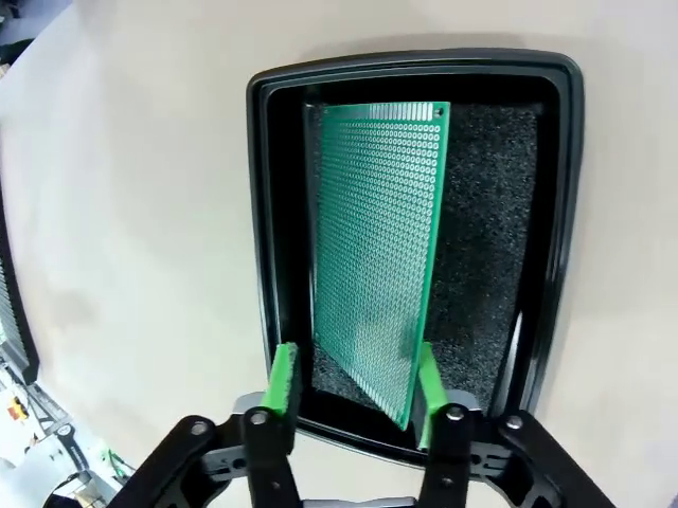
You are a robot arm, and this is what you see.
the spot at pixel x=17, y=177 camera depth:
388 millimeters.
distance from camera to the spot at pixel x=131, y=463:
437 millimeters.
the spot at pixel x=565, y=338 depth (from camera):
153 millimeters.
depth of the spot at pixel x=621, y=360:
142 millimeters.
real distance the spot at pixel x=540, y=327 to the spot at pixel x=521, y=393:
32 millimeters.
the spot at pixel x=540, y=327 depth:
133 millimeters.
